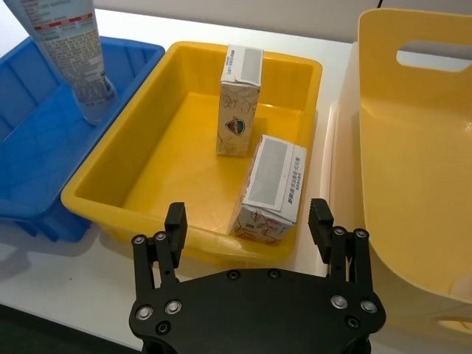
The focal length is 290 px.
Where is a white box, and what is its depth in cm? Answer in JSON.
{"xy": [243, 64], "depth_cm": 25.2}
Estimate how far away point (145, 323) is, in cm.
10.3
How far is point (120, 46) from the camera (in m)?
0.337
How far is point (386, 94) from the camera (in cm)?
35.2
